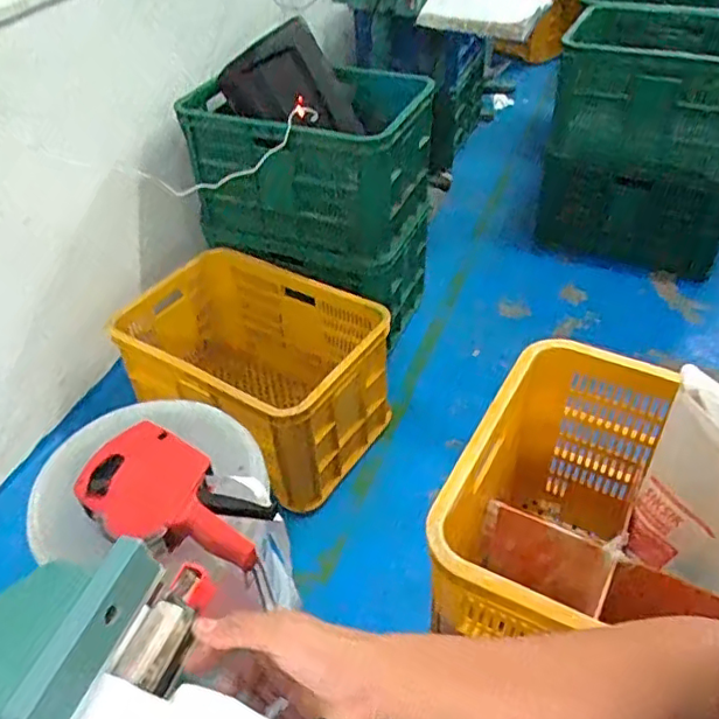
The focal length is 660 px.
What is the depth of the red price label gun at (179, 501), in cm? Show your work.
Opposite edges: (92, 456), (257, 562)
Actual size ≈ 20.6 cm
Size in pixels = √((257 − 92)² + (562 − 456)²) = 196 px
Depth = focal length × actual size / size in pixels = 660 × 20.6 / 196 = 69.4 cm
